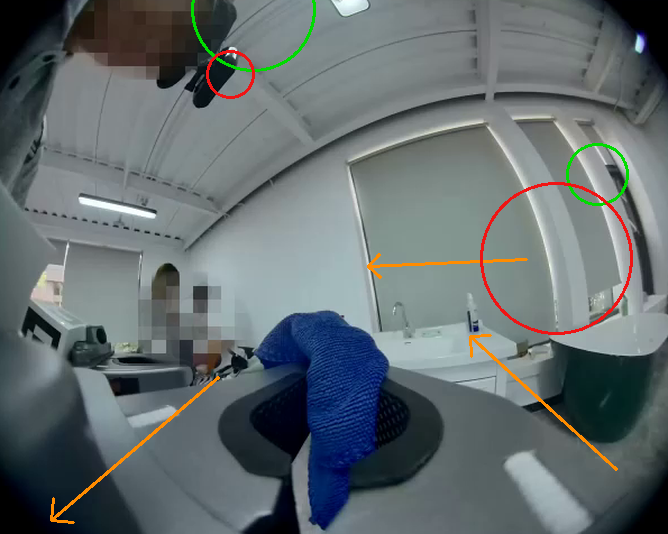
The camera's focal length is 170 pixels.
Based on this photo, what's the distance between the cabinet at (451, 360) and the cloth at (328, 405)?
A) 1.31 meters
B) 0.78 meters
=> B)
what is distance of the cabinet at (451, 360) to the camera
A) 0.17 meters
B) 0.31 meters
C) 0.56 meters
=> C)
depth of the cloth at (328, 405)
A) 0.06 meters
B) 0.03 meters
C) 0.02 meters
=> A)
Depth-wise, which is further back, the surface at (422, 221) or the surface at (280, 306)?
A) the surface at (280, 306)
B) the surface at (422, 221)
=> A)
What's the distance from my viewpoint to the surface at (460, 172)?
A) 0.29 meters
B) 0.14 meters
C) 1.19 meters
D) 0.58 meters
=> C)
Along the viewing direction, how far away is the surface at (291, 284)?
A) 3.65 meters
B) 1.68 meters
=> B)
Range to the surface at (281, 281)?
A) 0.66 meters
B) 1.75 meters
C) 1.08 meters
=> B)
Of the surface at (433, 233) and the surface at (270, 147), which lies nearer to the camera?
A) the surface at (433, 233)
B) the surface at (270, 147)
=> A)
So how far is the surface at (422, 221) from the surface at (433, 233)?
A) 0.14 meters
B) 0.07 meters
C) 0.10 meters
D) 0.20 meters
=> A)
